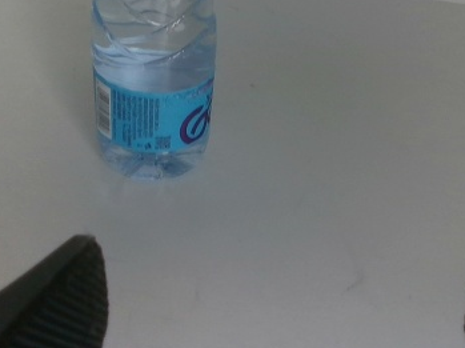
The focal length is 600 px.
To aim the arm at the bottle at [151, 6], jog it 5.9 centimeters to the left and 2.2 centimeters up.
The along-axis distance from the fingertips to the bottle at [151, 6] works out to 19.0 centimeters.
